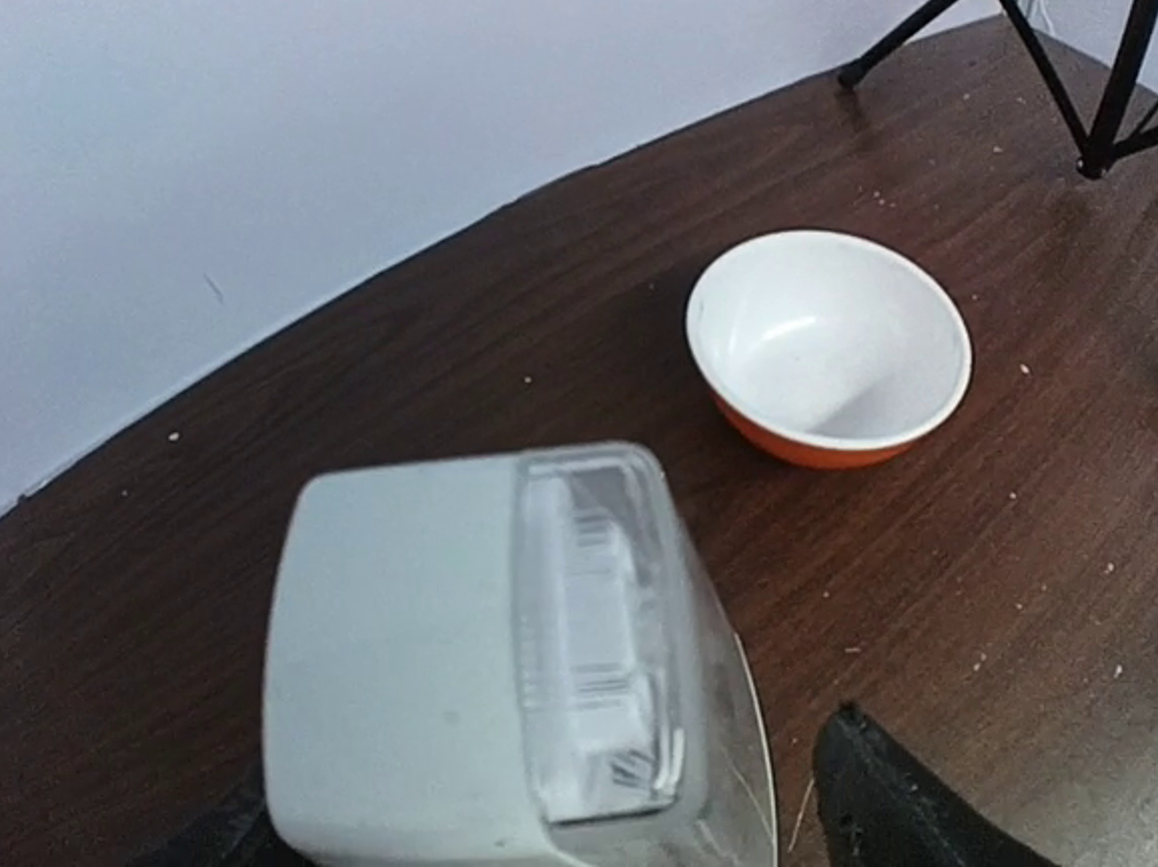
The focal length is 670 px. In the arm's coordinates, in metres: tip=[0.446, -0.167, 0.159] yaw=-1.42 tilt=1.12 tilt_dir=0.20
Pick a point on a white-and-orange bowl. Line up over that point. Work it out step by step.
White-and-orange bowl: at (830, 347)
Spot straight below the gripper: (590, 750)
Offset right in the picture ~ 0.096 m
Offset up in the picture ~ 0.189 m
Picture right, in the arm's axes = (cos(yaw), sin(yaw)) = (cos(-1.42), sin(-1.42)) = (0.150, -0.989)
Picture up, in the arm's axes = (-sin(yaw), cos(yaw)) = (0.989, 0.150)
Move = offset right * picture right + offset up * picture up = 0.096 * (0.150, -0.989) + 0.189 * (0.989, 0.150) = (0.201, -0.067) m
Target = tip + move = (0.446, -0.167) + (0.201, -0.067) = (0.647, -0.234) m
Distance to move = sqrt(0.201**2 + (-0.067)**2) = 0.212 m
Lined up already (within 0.02 m)? 0.212 >= 0.02, so no
